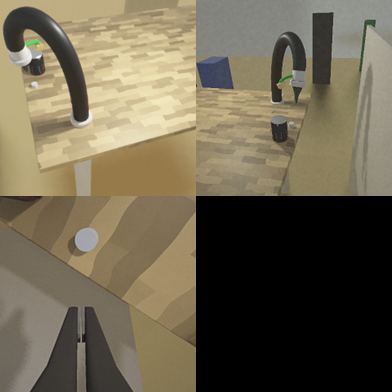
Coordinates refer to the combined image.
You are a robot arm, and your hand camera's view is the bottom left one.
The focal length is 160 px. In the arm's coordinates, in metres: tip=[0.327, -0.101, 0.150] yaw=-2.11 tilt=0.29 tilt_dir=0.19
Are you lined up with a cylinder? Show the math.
Cylinder: at (86, 239)
Going straight down, the gripper lands at: (98, 263)
Offset right in the picture ≈ -0.013 m
Offset up in the picture ≈ 0.034 m
Picture right, in the arm's axes = (cos(yaw), sin(yaw)) = (cos(-2.11), sin(-2.11)) = (-0.513, -0.858)
Picture up, in the arm's axes = (-sin(yaw), cos(yaw)) = (0.858, -0.513)
Move = offset right · picture right + offset up · picture up = -0.013 · (-0.513, -0.858) + 0.034 · (0.858, -0.513) = (0.036, -0.006) m
Goal = tip + move = (0.327, -0.101) + (0.036, -0.006) = (0.363, -0.107) m
Length of the move = √(0.036² + (-0.006)²) = 0.036 m
Lined up (within 0.02 m)? 0.036 ≥ 0.02, so no
